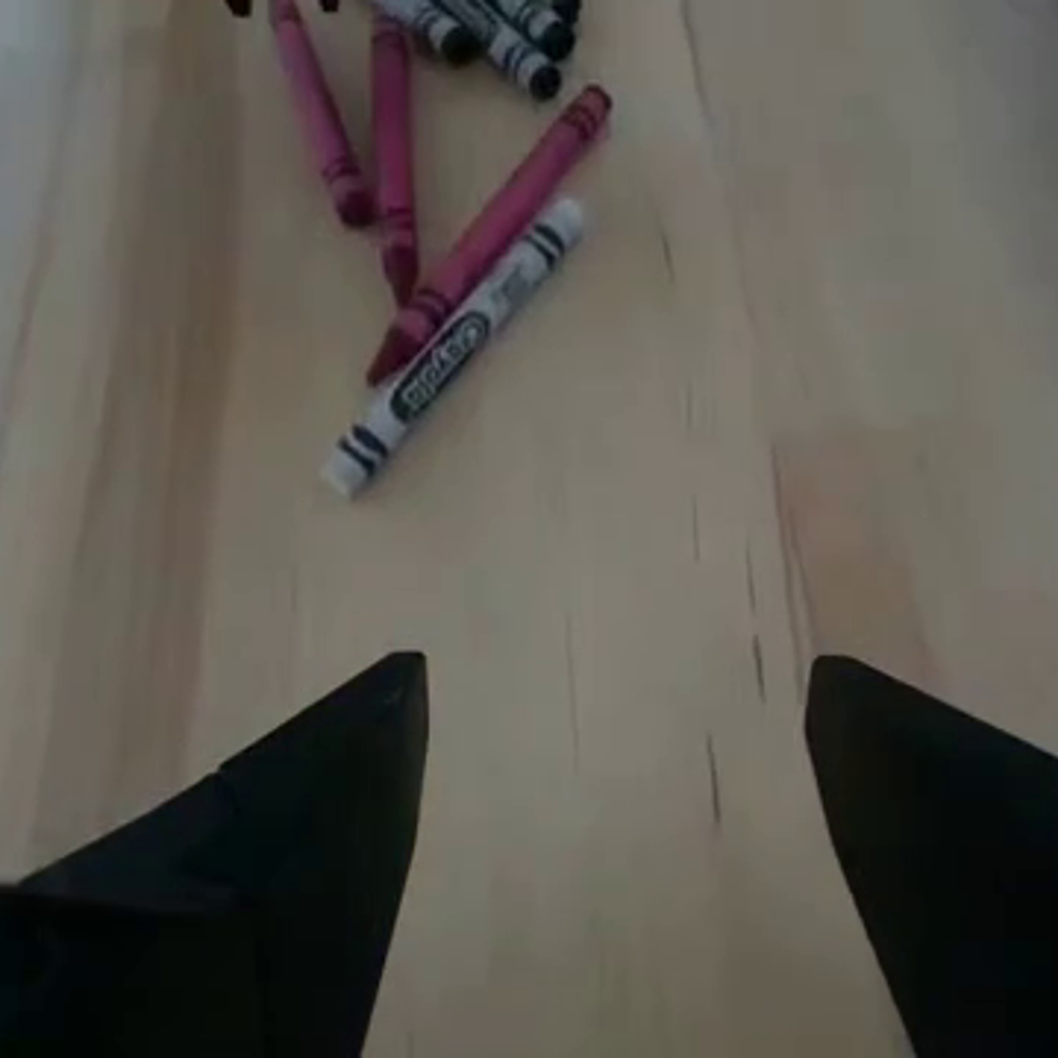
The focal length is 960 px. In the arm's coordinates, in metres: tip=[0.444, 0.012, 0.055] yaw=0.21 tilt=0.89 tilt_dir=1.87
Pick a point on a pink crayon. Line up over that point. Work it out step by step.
Pink crayon: at (315, 104)
Going straight down, the gripper lands at: (643, 820)
Error right in the picture ~ -0.069 m
Error up in the picture ~ 0.171 m
Picture right, in the arm's axes = (cos(yaw), sin(yaw)) = (cos(0.21), sin(0.21)) = (0.978, 0.208)
Picture up, in the arm's axes = (-sin(yaw), cos(yaw)) = (-0.208, 0.978)
Move = error right * picture right + error up * picture up = -0.069 * (0.978, 0.208) + 0.171 * (-0.208, 0.978) = (-0.103, 0.153) m
Target = tip + move = (0.444, 0.012) + (-0.103, 0.153) = (0.341, 0.165) m
Distance to move = sqrt((-0.103)**2 + 0.153**2) = 0.184 m
Lined up before moving (within 0.02 m)? 0.184 >= 0.02, so no
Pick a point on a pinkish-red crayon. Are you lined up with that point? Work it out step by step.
Pinkish-red crayon: at (389, 189)
Going straight down, the gripper lands at: (643, 820)
Error right in the picture ~ -0.048 m
Error up in the picture ~ 0.137 m
Picture right, in the arm's axes = (cos(yaw), sin(yaw)) = (cos(0.21), sin(0.21)) = (0.978, 0.208)
Picture up, in the arm's axes = (-sin(yaw), cos(yaw)) = (-0.208, 0.978)
Move = error right * picture right + error up * picture up = -0.048 * (0.978, 0.208) + 0.137 * (-0.208, 0.978) = (-0.075, 0.124) m
Target = tip + move = (0.444, 0.012) + (-0.075, 0.124) = (0.369, 0.136) m
Distance to move = sqrt((-0.075)**2 + 0.124**2) = 0.145 m
Lined up (within 0.02 m)? 0.145 >= 0.02, so no
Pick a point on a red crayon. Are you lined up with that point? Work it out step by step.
Red crayon: at (506, 218)
Going straight down, the gripper lands at: (643, 820)
Error right in the picture ~ -0.022 m
Error up in the picture ~ 0.127 m
Picture right, in the arm's axes = (cos(yaw), sin(yaw)) = (cos(0.21), sin(0.21)) = (0.978, 0.208)
Picture up, in the arm's axes = (-sin(yaw), cos(yaw)) = (-0.208, 0.978)
Move = error right * picture right + error up * picture up = -0.022 * (0.978, 0.208) + 0.127 * (-0.208, 0.978) = (-0.048, 0.120) m
Target = tip + move = (0.444, 0.012) + (-0.048, 0.120) = (0.396, 0.132) m
Distance to move = sqrt((-0.048)**2 + 0.120**2) = 0.129 m
Lined up (within 0.02 m)? 0.129 >= 0.02, so no
